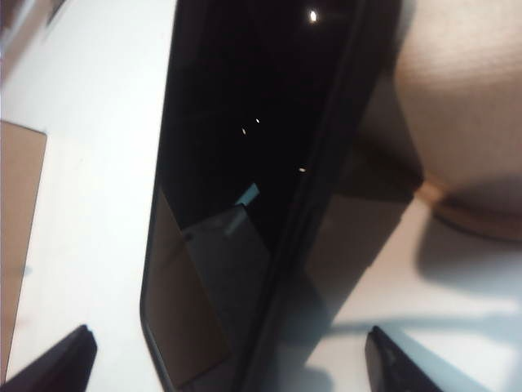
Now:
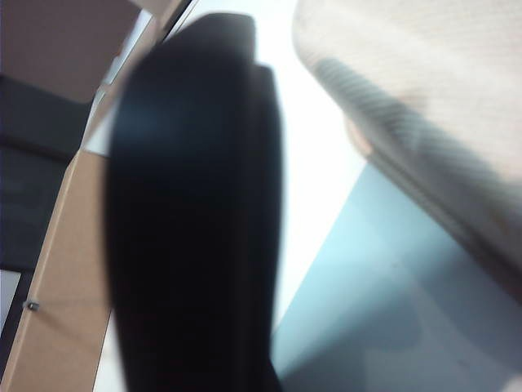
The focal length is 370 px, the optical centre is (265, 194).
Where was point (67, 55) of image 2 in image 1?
out of view
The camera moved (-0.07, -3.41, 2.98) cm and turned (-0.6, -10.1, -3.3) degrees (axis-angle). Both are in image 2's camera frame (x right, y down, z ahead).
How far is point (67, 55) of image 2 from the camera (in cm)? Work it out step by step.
In image 1: out of view, so can't triangulate
Depth by eye ≈ 74.2 cm
